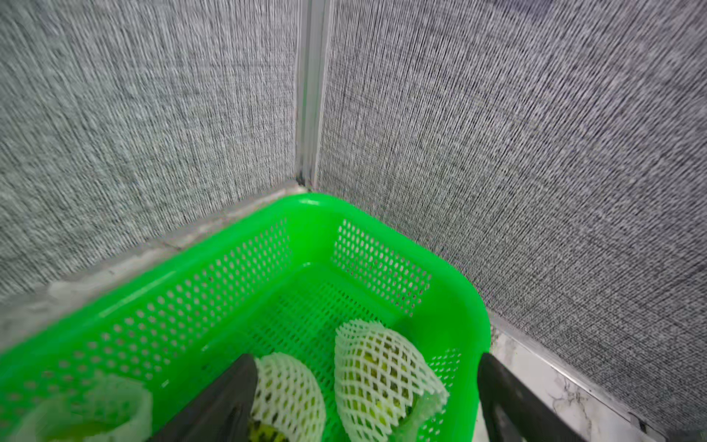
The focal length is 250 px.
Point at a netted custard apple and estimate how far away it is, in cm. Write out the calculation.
Position in the image: (378, 378)
Edges: (334, 381), (440, 381)
Size in the image = 440 - 334 = 106 px
Physical size ≈ 8.7 cm
Distance = focal length × physical size / size in the image = 250 × 8.7 / 106 = 20.5 cm
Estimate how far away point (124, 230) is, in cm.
32.0
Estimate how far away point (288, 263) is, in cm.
32.7
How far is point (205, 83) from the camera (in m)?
0.320
